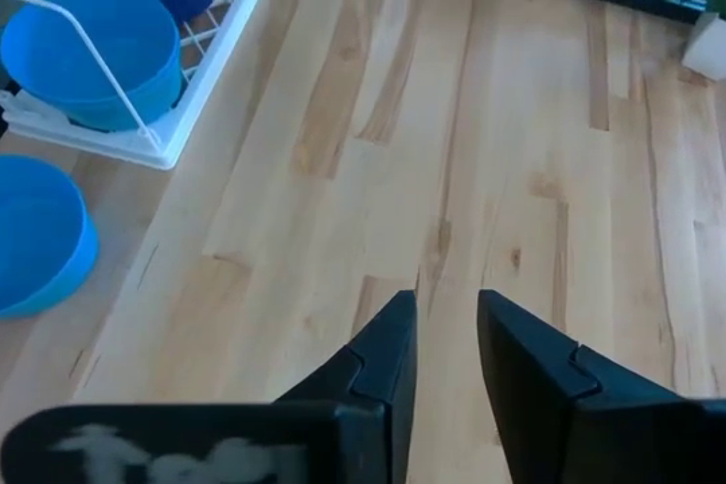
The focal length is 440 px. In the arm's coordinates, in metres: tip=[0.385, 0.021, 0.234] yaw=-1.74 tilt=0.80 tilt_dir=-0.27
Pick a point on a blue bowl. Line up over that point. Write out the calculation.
Blue bowl: pixel (42, 234)
Going straight down, the gripper lands at: (396, 400)
Offset right in the image ≈ -0.271 m
Offset up in the image ≈ 0.111 m
Image right, in the arm's axes = (cos(yaw), sin(yaw)) = (cos(-1.74), sin(-1.74)) = (-0.168, -0.986)
Image up, in the arm's axes = (-sin(yaw), cos(yaw)) = (0.986, -0.168)
Move = offset right × image right + offset up × image up = -0.271 × (-0.168, -0.986) + 0.111 × (0.986, -0.168) = (0.155, 0.249) m
Goal = tip + move = (0.385, 0.021) + (0.155, 0.249) = (0.540, 0.270) m
Distance to move = √(0.155² + 0.249²) = 0.293 m
Already lined up (within 0.02 m)? 0.293 ≥ 0.02, so no
